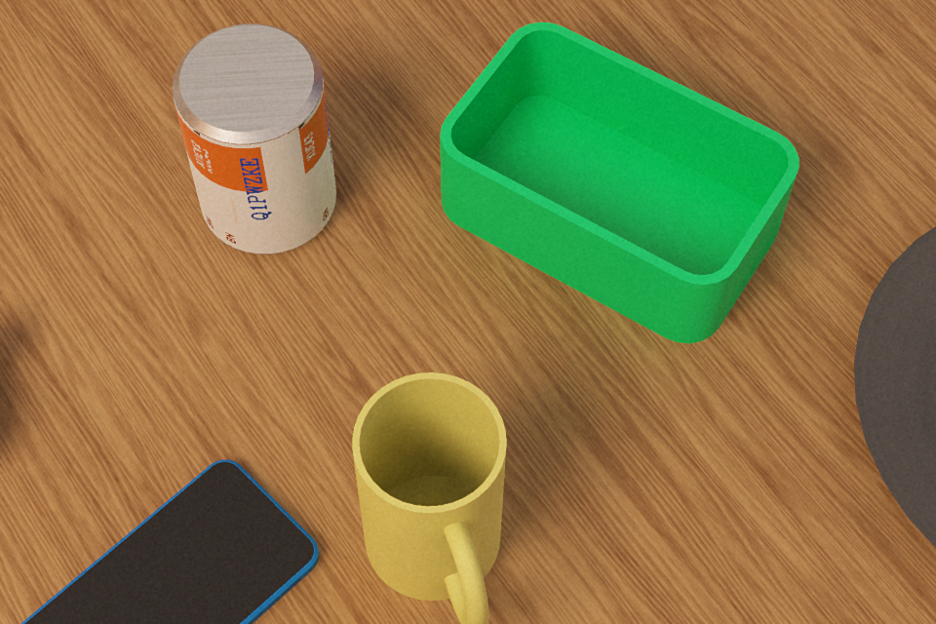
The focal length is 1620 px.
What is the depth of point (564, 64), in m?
0.89
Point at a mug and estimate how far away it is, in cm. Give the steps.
Position in the image: (432, 465)
Opposite edges: (358, 492), (502, 501)
Size in pixels = √((502 - 358)² + (501 - 492)²) = 144 px
Physical size ≈ 6.5 cm
Distance from the camera = focal length × physical size / size in pixels = 1620 × 6.5 / 144 = 73.1 cm
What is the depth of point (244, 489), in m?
0.79
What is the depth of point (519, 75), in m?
0.90
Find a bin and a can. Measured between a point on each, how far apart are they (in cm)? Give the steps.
Bin: at (615, 177), depth ≈ 89.3 cm
Can: at (256, 136), depth ≈ 77.7 cm
Gap in the image plane ≈ 18.3 cm
Depth gap = 89.3 - 77.7 = 11.6 cm
Total distance = √(gap in the image plane² + depth gap²) = √(18.3² + 11.6²) = 21.7 cm
